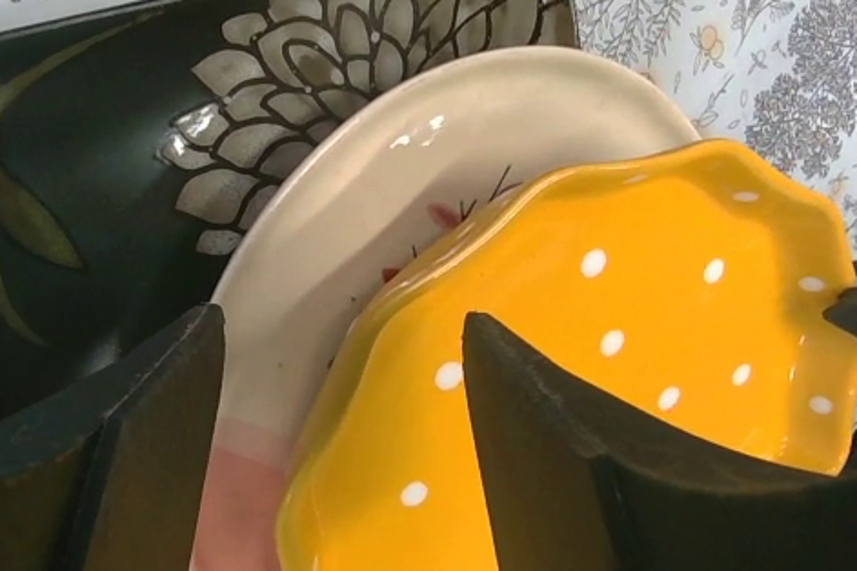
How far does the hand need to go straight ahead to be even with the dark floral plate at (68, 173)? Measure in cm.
In the pointing direction, the distance still to close between the jaws and the dark floral plate at (68, 173) is 3.9 centimeters.
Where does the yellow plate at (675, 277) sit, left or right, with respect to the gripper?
To reach the yellow plate at (675, 277), the hand has to go right.
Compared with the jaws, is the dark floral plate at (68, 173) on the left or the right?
To reach the dark floral plate at (68, 173), the hand has to go left.
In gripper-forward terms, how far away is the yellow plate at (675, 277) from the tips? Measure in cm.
Moving straight along its axis, the tool tip reaches the level of the yellow plate at (675, 277) after 4.0 centimeters.
